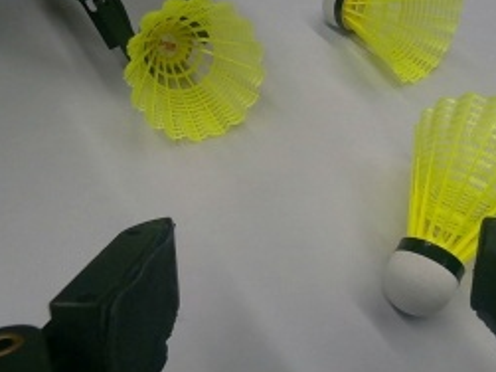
To fit around the yellow shuttlecock @ column 194, row 70, the fingers should spread 6.3 cm.
The distance from the camera to the yellow shuttlecock @ column 194, row 70 is 22.0 cm.
